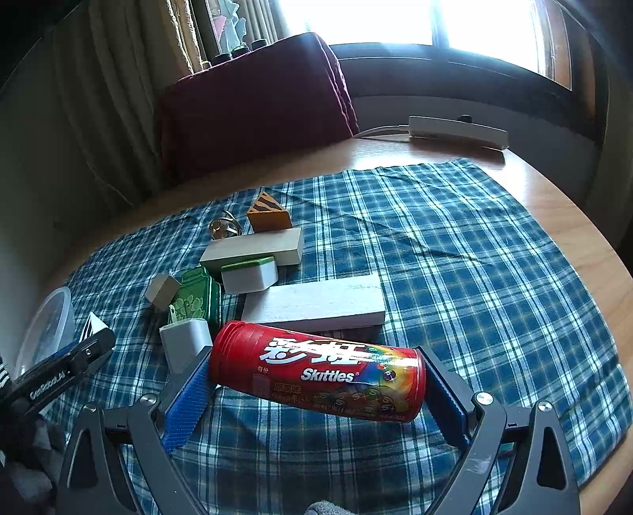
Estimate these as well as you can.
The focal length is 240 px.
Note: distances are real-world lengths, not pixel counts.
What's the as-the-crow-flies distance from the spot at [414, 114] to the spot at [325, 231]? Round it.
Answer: 55 cm
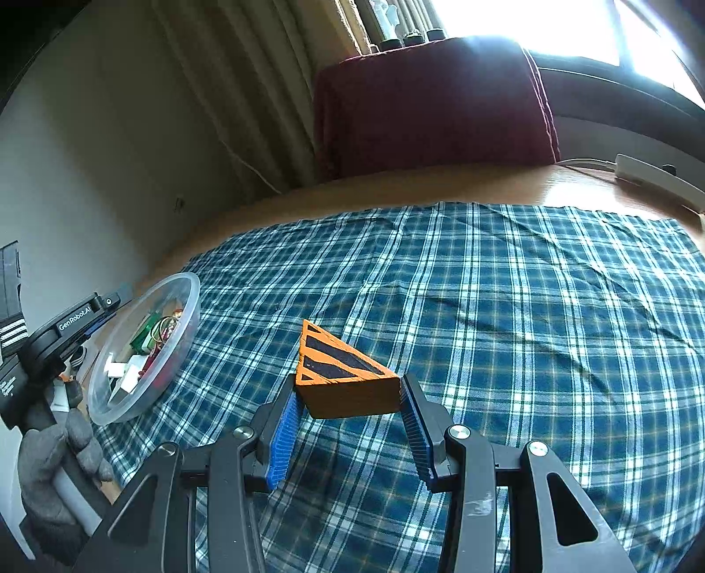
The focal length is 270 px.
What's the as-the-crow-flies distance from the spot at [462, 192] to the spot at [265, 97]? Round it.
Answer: 66 cm
